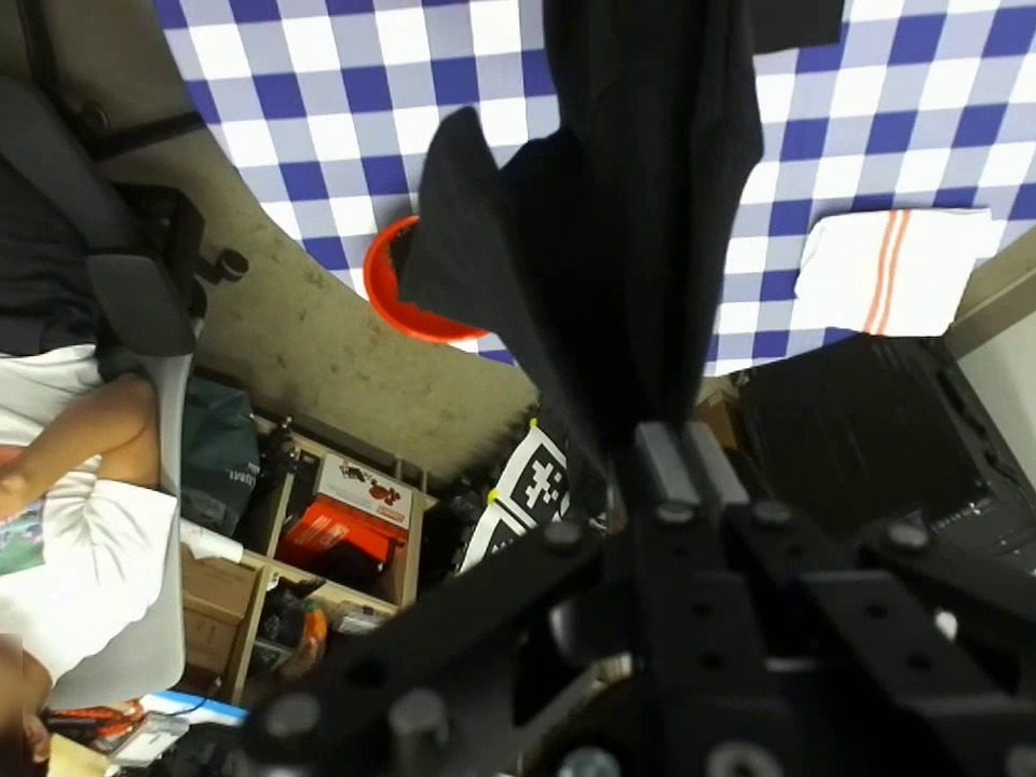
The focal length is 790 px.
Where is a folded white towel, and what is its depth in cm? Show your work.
Position in the image: (886, 269)
Endpoints: (799, 272), (972, 272)
Apparent size = 972 - 799 = 173 px
True size: about 19.4 cm
Distance = focal length * true size / apparent size = 790 * 19.4 / 173 = 88.6 cm
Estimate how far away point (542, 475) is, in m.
2.22
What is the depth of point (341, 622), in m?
2.09
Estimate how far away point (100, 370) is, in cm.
111.8
